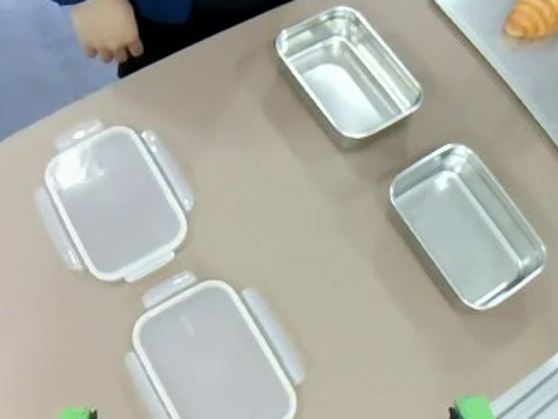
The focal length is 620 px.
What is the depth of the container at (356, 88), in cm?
82.7
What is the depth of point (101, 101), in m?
0.788
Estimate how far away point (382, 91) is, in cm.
79.9
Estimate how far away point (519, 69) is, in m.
0.831
